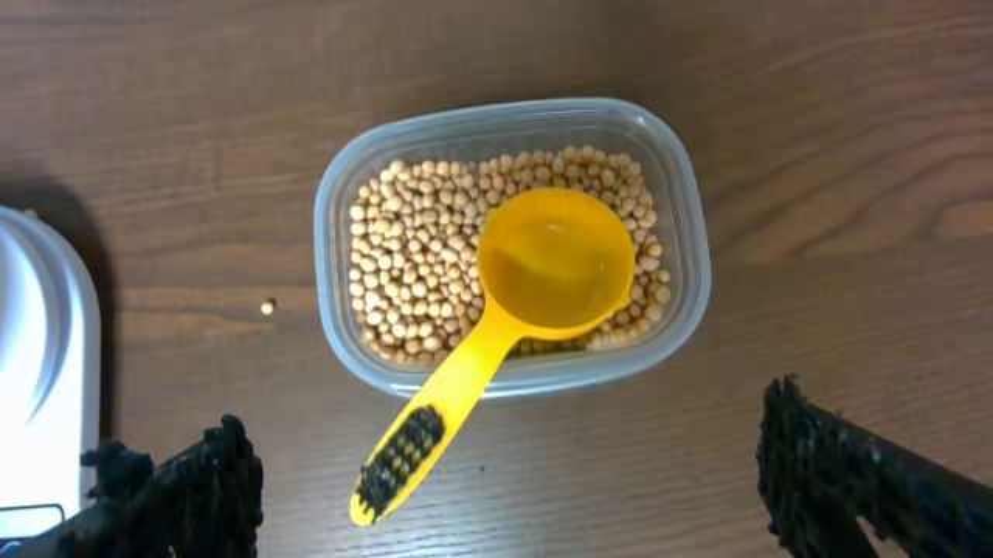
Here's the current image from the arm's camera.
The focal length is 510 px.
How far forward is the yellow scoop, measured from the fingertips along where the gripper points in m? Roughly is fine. 0.13
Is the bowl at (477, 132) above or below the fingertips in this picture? above
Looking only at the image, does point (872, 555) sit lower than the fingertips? yes
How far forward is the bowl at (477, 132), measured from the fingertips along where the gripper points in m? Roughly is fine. 0.16
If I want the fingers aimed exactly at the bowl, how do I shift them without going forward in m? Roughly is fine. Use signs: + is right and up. -0.01, +0.04
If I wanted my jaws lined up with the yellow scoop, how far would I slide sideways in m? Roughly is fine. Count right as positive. +0.03
